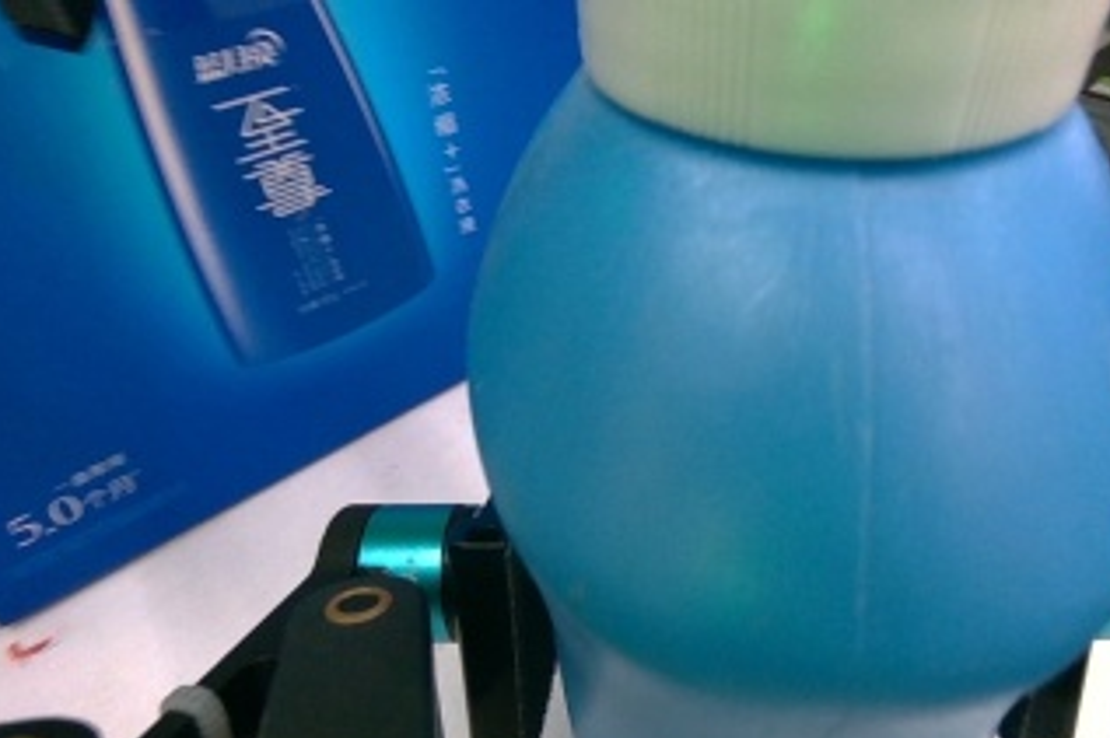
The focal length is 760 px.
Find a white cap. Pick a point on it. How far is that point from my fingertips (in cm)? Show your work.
Where the fingertips would meet: pixel (723, 477), depth: about 11.2 cm
White cap: pixel (803, 78), depth: about 4.8 cm
Forward = object depth - fingertip depth = 4.8 - 11.2 = -6.4 cm
Right of the fingertips: about 0.0 cm
Down from the fingertips: about -3.0 cm
Total distance = sqrt(forward^2 + right^2 + down^2) = sqrt((-6.4)^2 + 0.0^2 + (-3.0)^2) = 7.1 cm
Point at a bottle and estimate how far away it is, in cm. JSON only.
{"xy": [821, 393], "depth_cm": 5.2}
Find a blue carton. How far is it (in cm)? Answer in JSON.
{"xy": [215, 180], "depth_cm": 19.5}
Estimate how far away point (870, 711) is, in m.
0.060
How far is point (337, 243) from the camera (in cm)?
22.5
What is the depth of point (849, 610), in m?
0.056
